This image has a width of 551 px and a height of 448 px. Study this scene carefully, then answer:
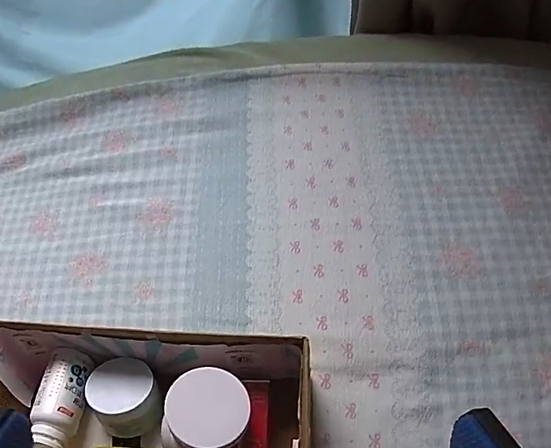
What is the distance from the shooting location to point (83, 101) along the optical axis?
28.99 inches

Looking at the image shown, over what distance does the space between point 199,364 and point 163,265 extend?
6.28 inches

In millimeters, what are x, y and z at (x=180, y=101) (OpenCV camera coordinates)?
(-138, -183, 715)

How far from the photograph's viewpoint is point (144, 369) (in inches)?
17.45

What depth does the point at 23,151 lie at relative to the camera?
0.705 meters

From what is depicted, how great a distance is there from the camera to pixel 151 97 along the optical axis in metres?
0.725

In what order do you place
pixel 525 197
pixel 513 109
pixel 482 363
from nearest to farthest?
1. pixel 482 363
2. pixel 525 197
3. pixel 513 109

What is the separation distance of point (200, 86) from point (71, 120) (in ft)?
0.689

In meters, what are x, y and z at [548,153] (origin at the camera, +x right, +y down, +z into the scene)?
(0.365, -0.100, 0.591)

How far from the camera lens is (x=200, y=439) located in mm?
352

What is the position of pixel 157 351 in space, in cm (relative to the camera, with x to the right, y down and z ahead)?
(-10.6, 11.5, 43.1)

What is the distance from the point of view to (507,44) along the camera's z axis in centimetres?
75.0

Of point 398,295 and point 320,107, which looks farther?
point 320,107

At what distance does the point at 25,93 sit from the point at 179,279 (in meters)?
0.512

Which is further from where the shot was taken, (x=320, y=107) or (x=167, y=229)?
(x=320, y=107)

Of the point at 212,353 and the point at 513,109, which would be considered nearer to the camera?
the point at 212,353

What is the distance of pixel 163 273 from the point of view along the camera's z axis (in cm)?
55.6

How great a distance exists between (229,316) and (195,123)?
0.301 metres

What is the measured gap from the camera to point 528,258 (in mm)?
512

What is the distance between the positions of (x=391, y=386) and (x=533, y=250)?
0.233 meters

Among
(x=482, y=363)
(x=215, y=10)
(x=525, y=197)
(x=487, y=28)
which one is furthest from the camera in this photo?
(x=215, y=10)

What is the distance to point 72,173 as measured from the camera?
2.185 ft

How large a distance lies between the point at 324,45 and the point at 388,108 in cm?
17.4
